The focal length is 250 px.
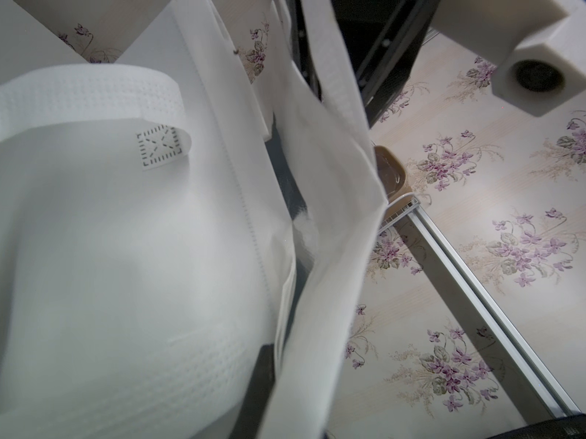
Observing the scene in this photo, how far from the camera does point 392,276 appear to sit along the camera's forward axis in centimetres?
54.4

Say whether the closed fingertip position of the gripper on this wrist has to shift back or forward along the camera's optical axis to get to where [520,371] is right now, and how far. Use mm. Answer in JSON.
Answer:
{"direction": "forward", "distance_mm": 298}

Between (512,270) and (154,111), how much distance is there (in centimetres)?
59.5

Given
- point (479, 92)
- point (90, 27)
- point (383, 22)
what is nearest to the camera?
point (383, 22)

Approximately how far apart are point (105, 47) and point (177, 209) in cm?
58.0

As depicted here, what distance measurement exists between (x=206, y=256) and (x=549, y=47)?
0.16 meters

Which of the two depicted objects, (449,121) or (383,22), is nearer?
(383,22)

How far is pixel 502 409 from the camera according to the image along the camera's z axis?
0.42 m

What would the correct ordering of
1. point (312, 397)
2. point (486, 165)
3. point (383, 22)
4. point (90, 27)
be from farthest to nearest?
point (486, 165) → point (90, 27) → point (383, 22) → point (312, 397)

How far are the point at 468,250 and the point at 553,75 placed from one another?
461 mm

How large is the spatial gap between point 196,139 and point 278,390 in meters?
0.10

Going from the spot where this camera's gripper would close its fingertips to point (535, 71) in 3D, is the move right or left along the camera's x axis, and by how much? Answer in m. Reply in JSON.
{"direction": "right", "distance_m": 0.117}

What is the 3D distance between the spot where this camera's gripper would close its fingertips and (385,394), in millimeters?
494

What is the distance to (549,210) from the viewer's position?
0.48 metres

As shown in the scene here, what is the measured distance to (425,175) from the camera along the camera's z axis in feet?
1.92

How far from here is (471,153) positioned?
56.3 centimetres

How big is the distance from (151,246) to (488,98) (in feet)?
2.44

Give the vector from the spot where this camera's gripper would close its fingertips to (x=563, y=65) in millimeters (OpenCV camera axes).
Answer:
(115, -108, 12)

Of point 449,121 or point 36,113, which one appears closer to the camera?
point 36,113

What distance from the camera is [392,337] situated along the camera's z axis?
50.6cm

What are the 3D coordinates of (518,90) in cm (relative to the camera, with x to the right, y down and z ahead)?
(11.0, -5.9, 13.0)

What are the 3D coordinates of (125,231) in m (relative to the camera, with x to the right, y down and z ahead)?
(-0.072, 0.005, 0.100)

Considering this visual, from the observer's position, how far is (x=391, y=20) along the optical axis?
95 millimetres

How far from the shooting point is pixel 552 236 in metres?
0.47

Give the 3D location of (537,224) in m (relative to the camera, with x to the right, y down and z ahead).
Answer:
(0.436, 0.009, 0.479)

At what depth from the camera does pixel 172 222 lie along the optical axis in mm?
105
